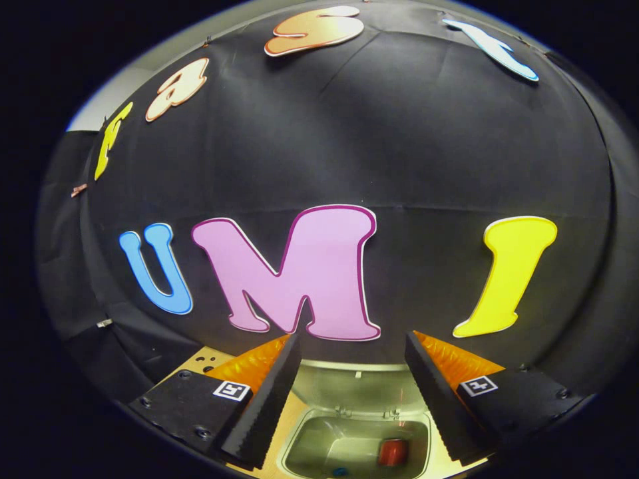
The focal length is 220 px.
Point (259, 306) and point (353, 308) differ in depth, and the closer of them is point (353, 308).
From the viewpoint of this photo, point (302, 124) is 26.5 centimeters away.
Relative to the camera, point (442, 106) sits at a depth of 20.3 centimeters.
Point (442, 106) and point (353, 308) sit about 38.8 centimeters from each other.
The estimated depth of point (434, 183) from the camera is 24.5 centimeters.
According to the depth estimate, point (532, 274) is 22.9 centimeters from the camera.
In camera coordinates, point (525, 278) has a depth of 23.5 centimeters.
